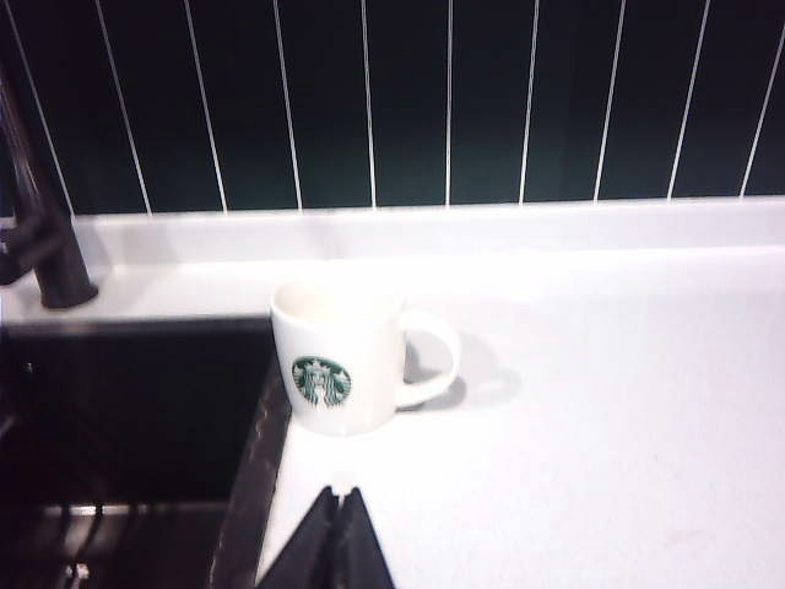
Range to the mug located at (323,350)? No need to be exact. The mug located at (323,350) sits about 0.33 m away.
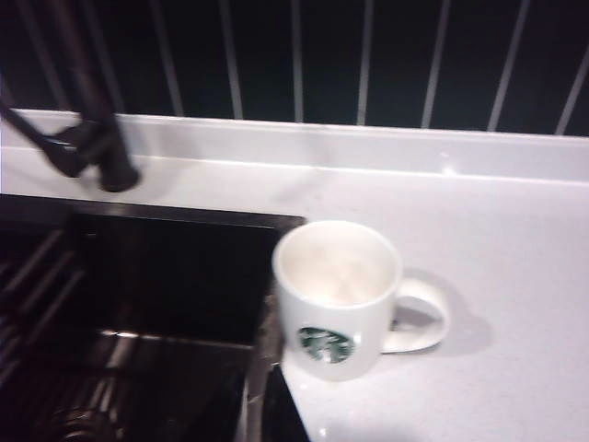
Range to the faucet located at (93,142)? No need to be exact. The faucet located at (93,142) sits about 0.44 m away.
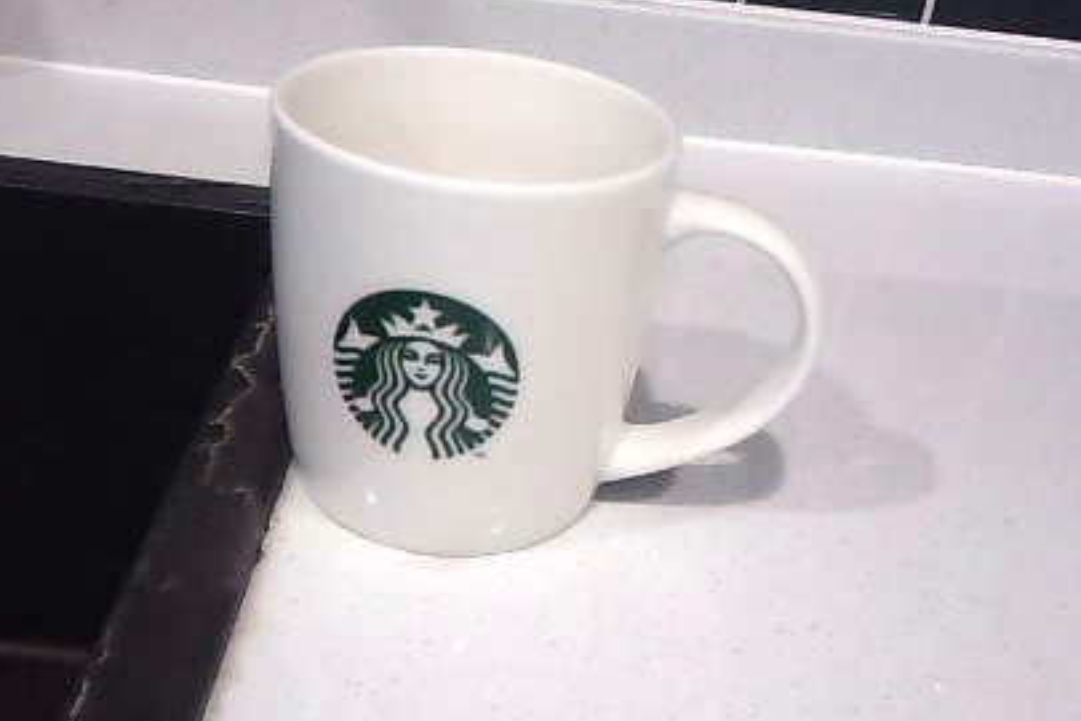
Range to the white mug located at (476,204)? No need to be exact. The white mug located at (476,204) sits about 0.23 m away.
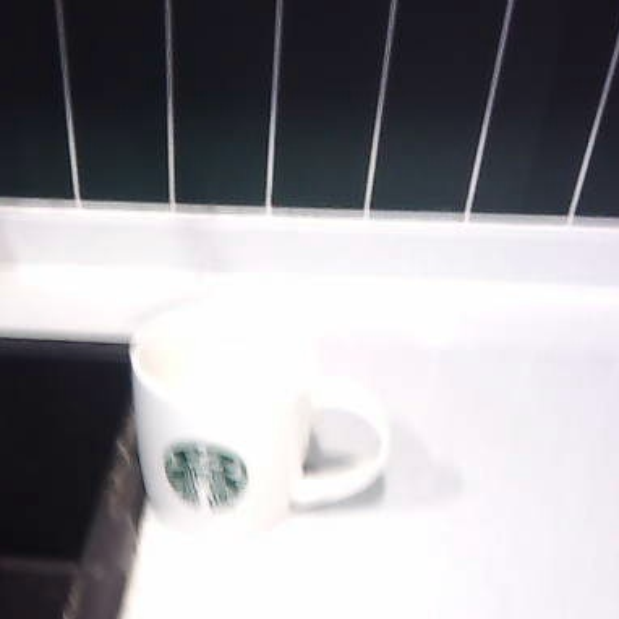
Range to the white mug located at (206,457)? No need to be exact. The white mug located at (206,457) sits about 0.33 m away.
